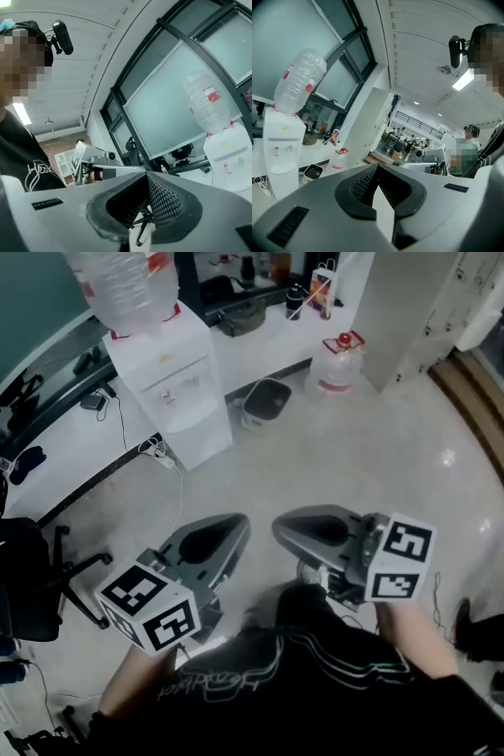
For the spot at (194, 115) versus the dispenser at (232, 157), closer to the camera is the dispenser at (232, 157).
In the real scene, the dispenser at (232, 157) and the spot at (95, 104) are separated by 295.7 cm, point to point.
The distance between the lens and the spot at (118, 43) is 133.5 cm.
The Euclidean distance from the spot at (210, 84) to the spot at (113, 86) measures 213.5 cm.
From the lens, the spot at (180, 195) is about 5.2 cm away.
The spot at (95, 104) appears at a camera distance of 273.3 cm.
